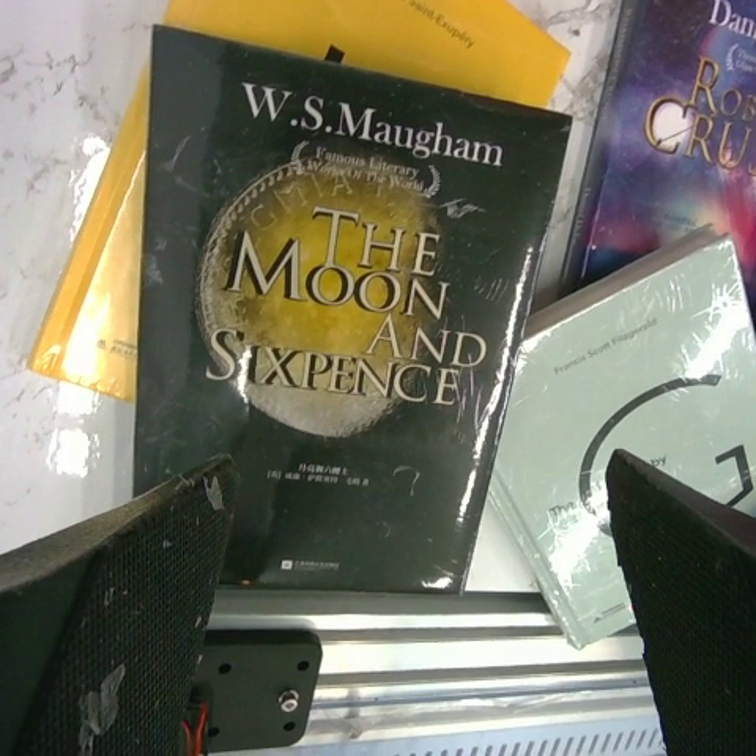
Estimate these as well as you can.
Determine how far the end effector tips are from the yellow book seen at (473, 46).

19.0 cm

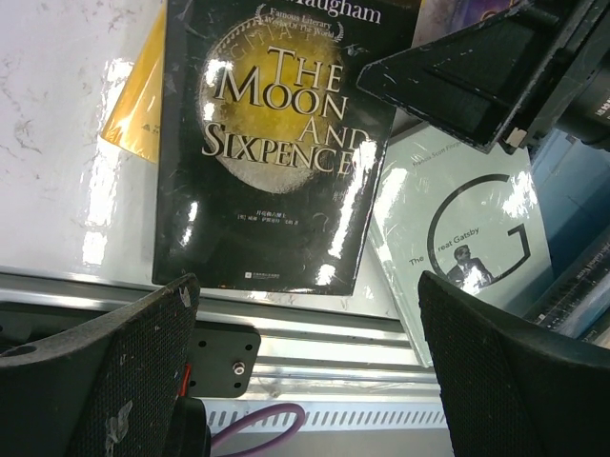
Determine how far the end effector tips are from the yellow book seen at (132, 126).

16.9 cm

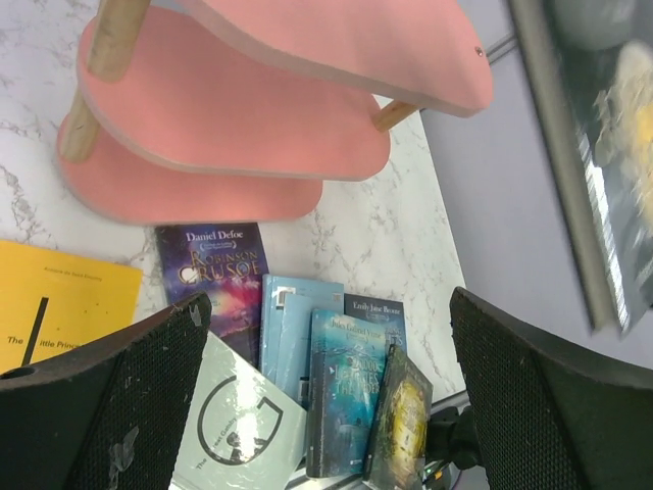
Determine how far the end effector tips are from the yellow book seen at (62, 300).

40.9 cm

